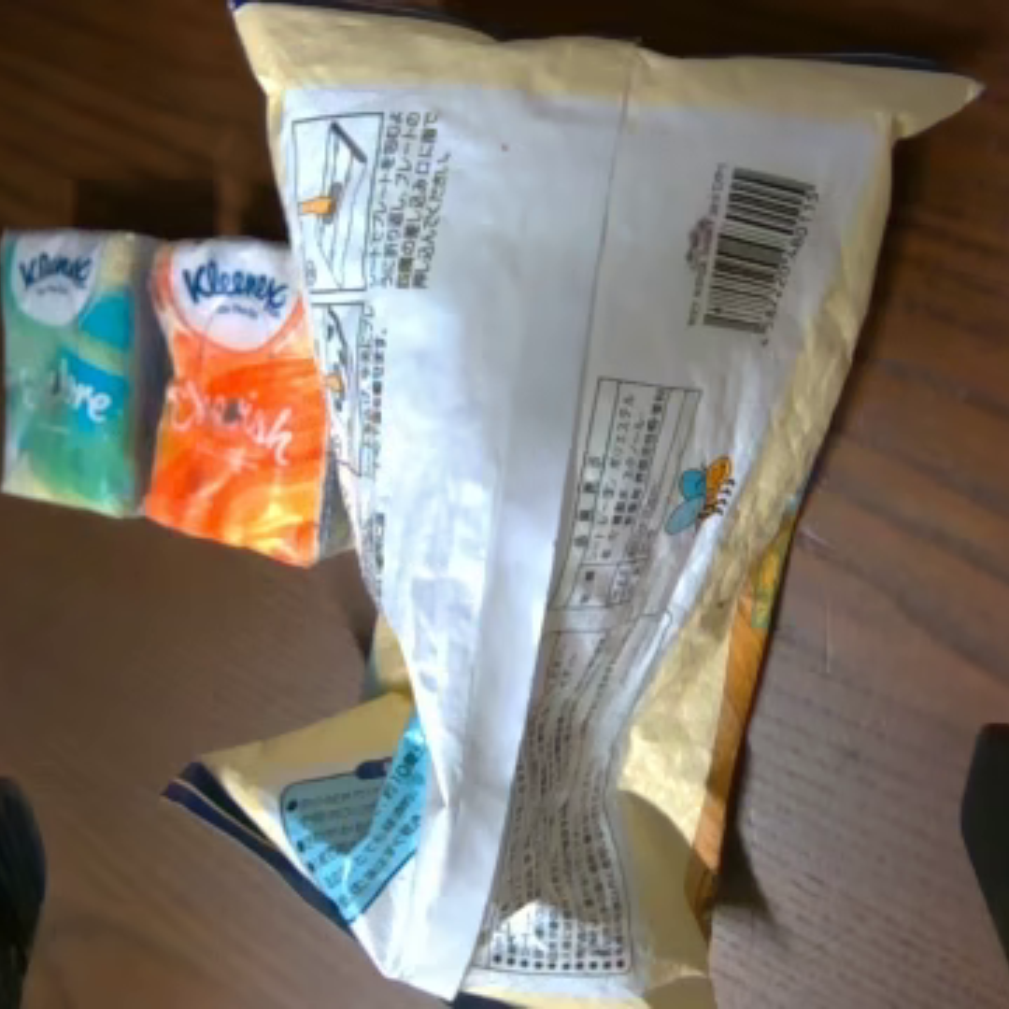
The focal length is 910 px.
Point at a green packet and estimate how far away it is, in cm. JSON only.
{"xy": [79, 332], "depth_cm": 23.1}
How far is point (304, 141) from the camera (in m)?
0.161
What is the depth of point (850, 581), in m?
0.191
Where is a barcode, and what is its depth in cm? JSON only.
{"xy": [772, 200], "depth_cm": 14.4}
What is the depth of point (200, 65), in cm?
24.1
